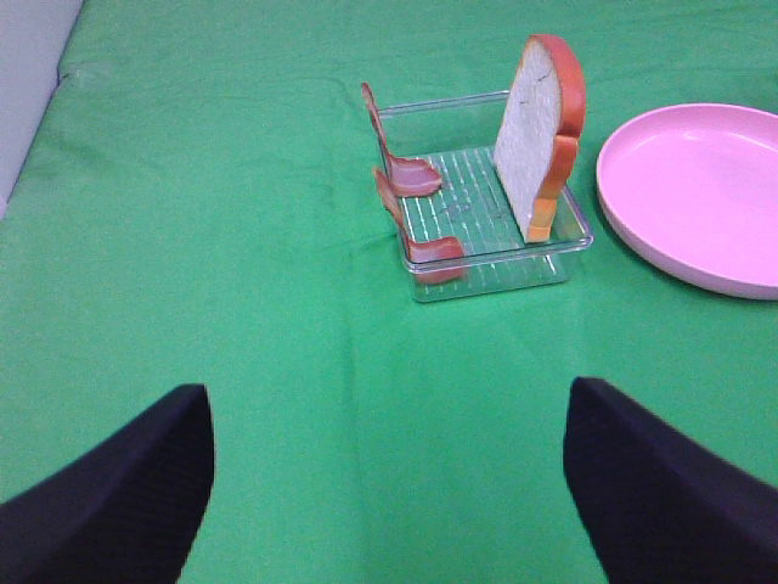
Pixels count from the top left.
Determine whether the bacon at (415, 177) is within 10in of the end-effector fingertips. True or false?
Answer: False.
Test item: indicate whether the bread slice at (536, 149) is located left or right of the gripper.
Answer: To grasp the bread slice at (536, 149), the jaws have to slide right.
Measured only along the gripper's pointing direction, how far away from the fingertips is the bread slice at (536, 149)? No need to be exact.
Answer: The approach-axis offset between the TCP and the bread slice at (536, 149) is 13in.
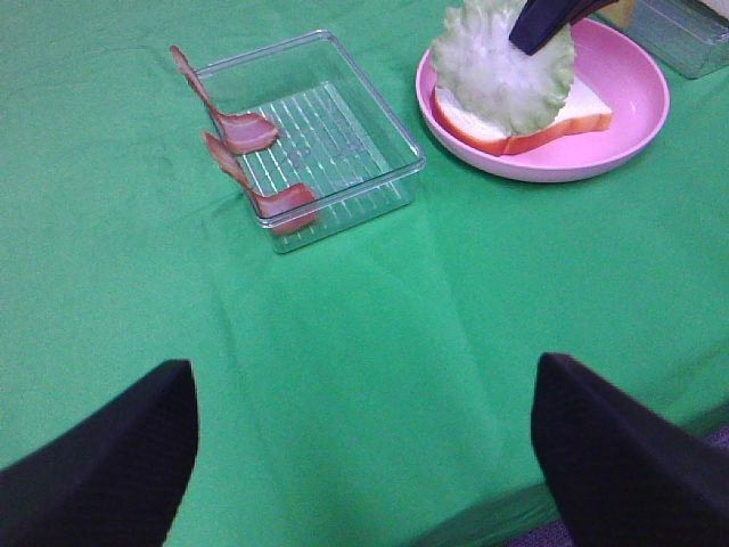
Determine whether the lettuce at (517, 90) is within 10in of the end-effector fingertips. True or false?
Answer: False.
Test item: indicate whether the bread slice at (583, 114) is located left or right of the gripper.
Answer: To grasp the bread slice at (583, 114), the jaws have to slide right.
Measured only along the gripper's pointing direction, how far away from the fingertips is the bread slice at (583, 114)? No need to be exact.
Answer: The approach-axis offset between the TCP and the bread slice at (583, 114) is 15in.
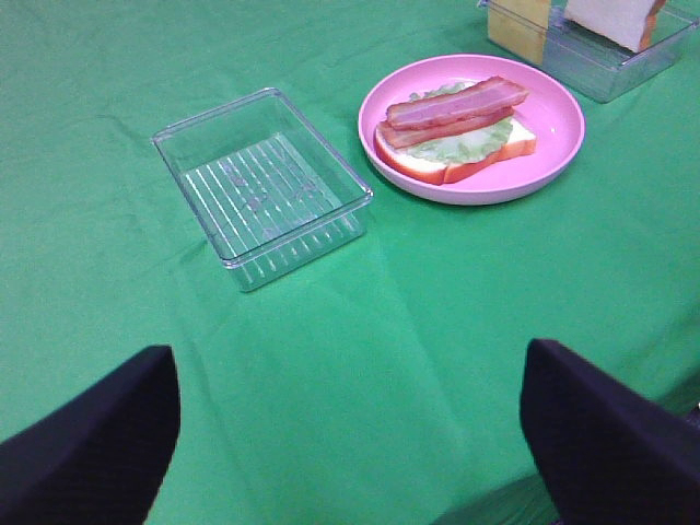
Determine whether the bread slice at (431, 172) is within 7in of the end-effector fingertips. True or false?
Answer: False.
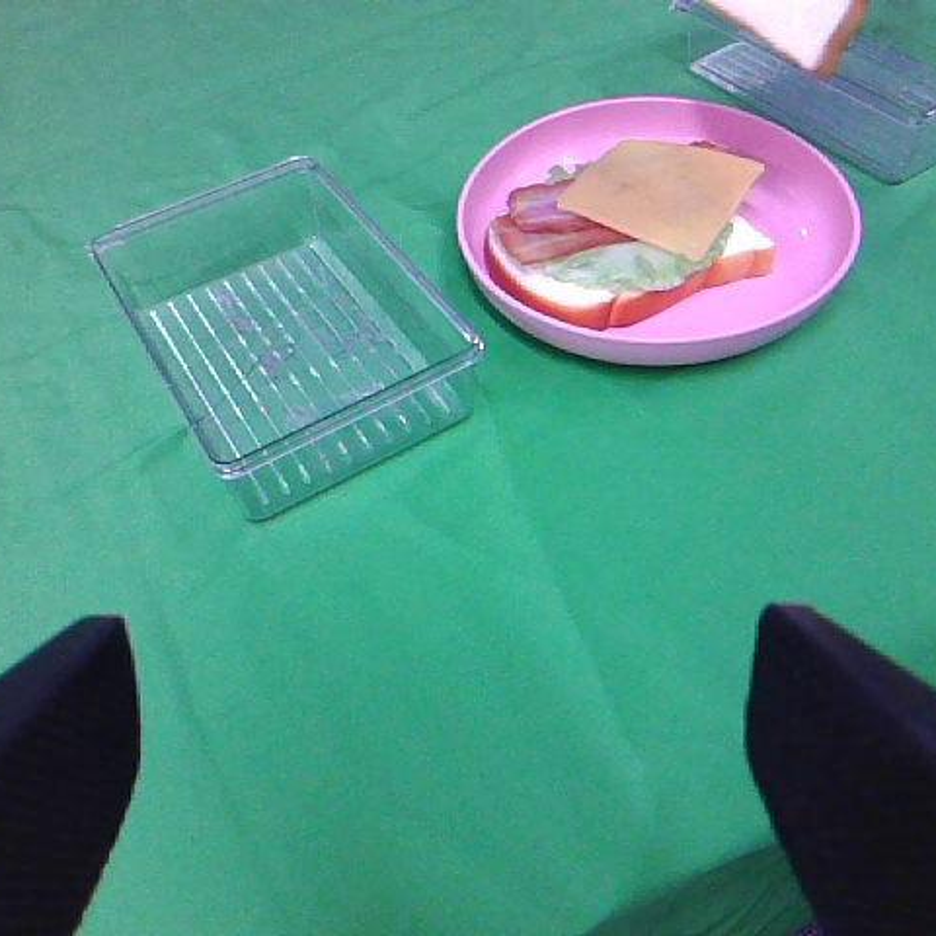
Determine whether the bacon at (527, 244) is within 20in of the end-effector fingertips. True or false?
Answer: True.
